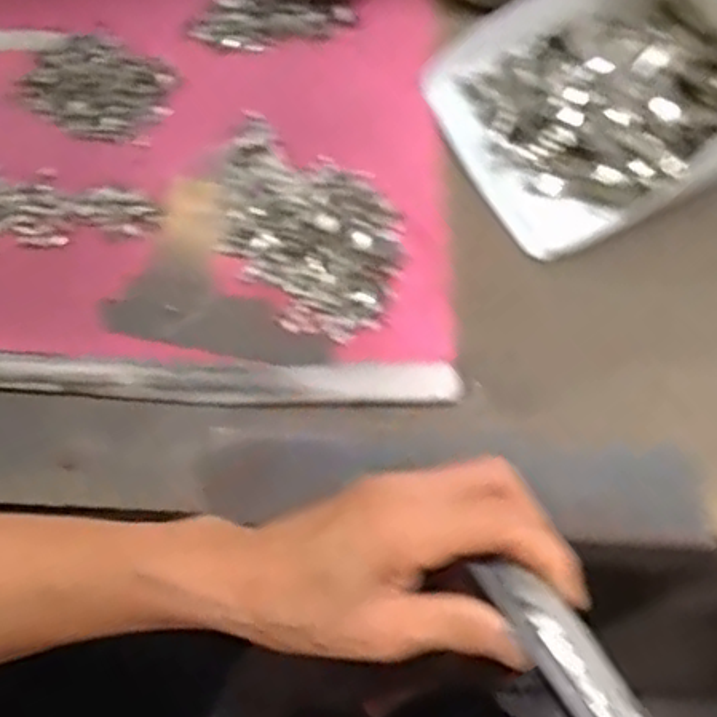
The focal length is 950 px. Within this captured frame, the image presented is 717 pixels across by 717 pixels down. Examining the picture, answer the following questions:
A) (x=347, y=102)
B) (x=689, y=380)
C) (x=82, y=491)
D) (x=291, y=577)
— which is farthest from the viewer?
(x=347, y=102)

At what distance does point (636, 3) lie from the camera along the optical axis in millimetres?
601

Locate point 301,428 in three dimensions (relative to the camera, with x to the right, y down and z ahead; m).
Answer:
(-0.030, 0.036, 0.495)

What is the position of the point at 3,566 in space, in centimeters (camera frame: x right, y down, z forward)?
(-14.8, 8.7, 38.9)

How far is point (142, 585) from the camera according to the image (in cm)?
37.6

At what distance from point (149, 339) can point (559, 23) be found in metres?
0.319

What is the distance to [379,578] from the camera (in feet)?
1.224

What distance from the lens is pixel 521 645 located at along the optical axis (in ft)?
1.239

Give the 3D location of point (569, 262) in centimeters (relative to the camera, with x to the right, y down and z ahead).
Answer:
(11.7, -5.4, 54.6)

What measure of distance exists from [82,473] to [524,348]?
0.791 feet

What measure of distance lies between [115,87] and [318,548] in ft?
1.050

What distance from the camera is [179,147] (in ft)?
1.815

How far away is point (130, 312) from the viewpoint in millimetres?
501

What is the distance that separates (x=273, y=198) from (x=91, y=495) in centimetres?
19.0

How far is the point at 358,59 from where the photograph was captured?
0.590m

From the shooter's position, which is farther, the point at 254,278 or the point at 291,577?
the point at 254,278

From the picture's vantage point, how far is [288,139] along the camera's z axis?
0.570 m

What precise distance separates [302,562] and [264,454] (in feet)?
0.419

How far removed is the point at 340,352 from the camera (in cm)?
50.6

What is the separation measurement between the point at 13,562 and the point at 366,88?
351 mm

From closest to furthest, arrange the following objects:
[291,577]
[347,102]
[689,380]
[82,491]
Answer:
[291,577], [82,491], [689,380], [347,102]

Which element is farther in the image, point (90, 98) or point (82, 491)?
point (90, 98)

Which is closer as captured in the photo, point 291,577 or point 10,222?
point 291,577
